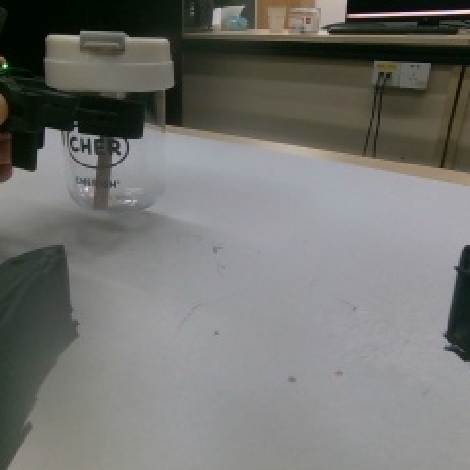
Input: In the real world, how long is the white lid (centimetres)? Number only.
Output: 7.7
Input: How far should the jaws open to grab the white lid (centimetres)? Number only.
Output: 3.2
